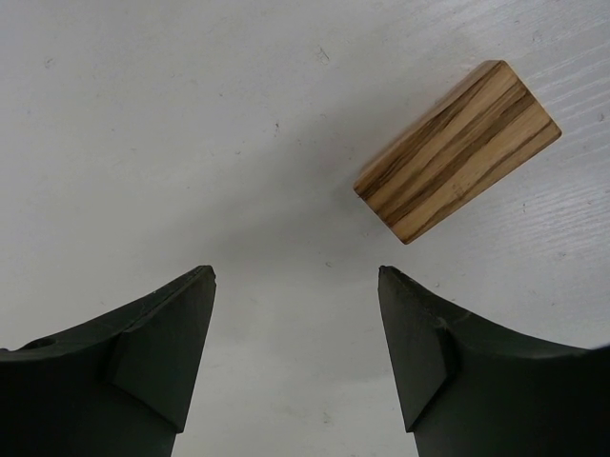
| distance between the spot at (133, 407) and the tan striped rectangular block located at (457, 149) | 113 millimetres |
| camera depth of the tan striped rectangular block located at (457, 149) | 116 millimetres |
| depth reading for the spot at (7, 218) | 226 millimetres |
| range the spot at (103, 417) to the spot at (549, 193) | 158 millimetres |
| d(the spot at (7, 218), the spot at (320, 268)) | 197 millimetres |
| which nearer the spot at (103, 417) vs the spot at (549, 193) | The spot at (103, 417) |
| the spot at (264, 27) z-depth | 144 millimetres |
